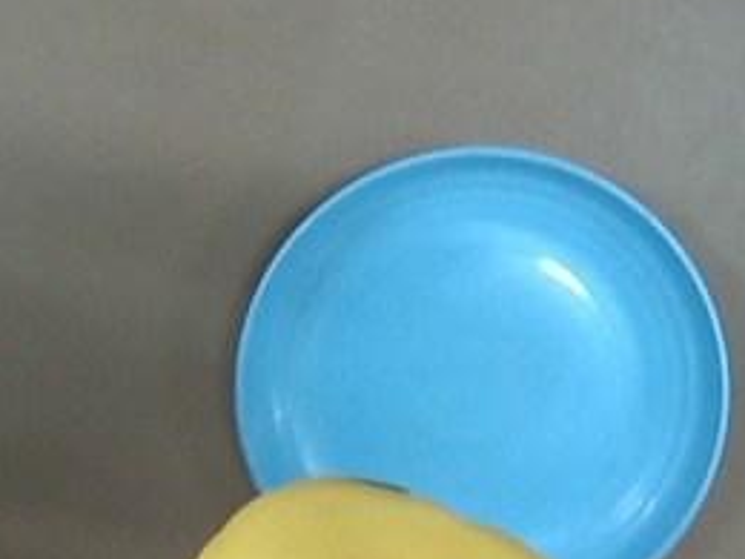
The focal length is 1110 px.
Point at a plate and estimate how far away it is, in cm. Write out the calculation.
Location: (479, 331)
Edges: (266, 270), (723, 439)
Span in pixels = √((723 - 266)² + (439 - 270)²) = 487 px
Real span ≈ 19.4 cm
Distance = focal length × real span / span in pixels = 1110 × 19.4 / 487 = 44.2 cm
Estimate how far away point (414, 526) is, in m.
0.146
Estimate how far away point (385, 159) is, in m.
0.449
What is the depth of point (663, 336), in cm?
44.4
